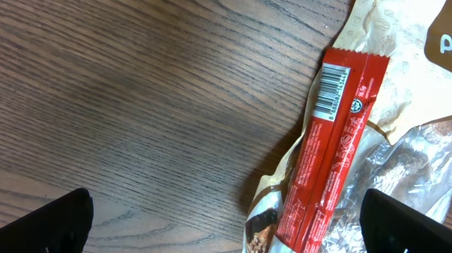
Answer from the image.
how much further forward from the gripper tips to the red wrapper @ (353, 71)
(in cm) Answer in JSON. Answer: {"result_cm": 6.9}
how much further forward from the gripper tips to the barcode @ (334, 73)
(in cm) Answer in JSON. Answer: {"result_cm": 7.3}
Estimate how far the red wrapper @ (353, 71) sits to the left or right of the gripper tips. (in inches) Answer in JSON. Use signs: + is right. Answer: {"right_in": 2.9}
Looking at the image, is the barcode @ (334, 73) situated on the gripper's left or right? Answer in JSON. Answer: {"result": "right"}
